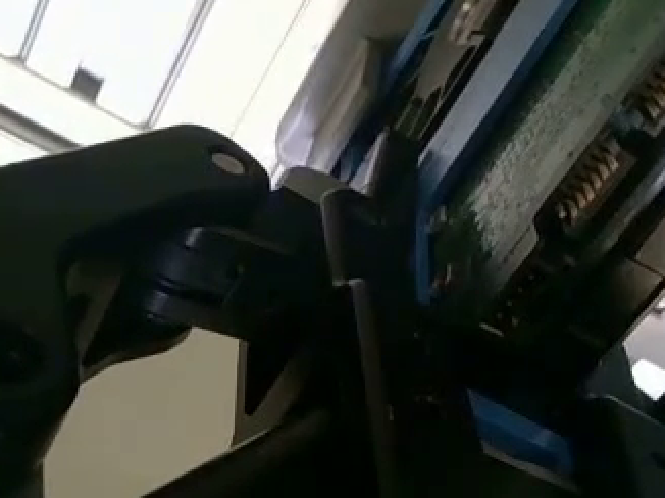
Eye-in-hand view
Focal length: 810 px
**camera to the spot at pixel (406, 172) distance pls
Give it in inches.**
about 5.6 inches

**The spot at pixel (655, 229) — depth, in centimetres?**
about 9.9 centimetres

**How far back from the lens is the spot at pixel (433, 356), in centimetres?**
about 9.3 centimetres

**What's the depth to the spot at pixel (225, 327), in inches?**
about 4.3 inches

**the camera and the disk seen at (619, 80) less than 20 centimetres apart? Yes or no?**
yes

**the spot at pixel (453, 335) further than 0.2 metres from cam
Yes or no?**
no

